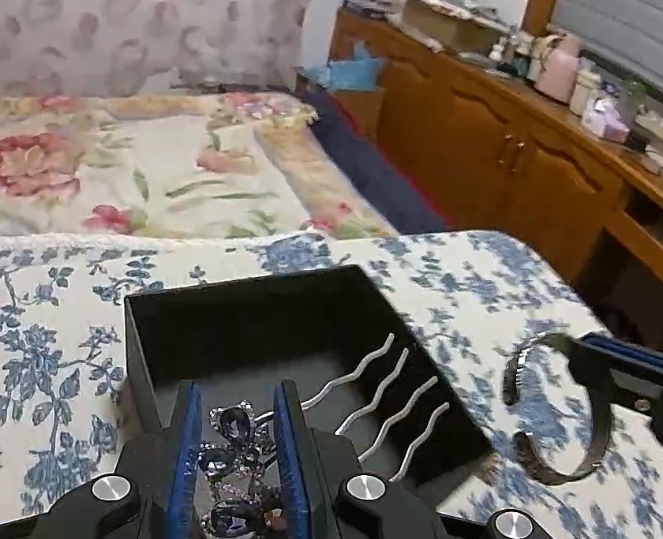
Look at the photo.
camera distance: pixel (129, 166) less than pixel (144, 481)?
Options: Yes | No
No

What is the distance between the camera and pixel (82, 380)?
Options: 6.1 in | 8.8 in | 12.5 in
8.8 in

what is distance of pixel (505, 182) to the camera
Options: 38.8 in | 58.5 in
58.5 in

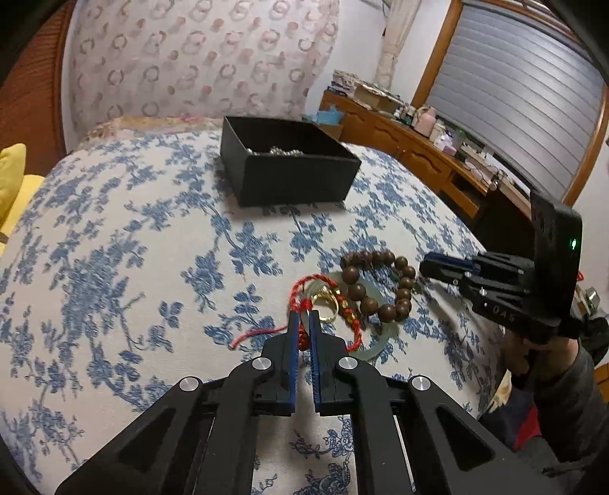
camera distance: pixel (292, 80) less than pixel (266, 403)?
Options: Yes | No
No

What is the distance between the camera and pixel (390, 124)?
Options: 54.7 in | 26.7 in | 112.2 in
54.7 in

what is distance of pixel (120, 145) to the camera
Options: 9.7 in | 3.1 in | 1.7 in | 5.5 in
9.7 in

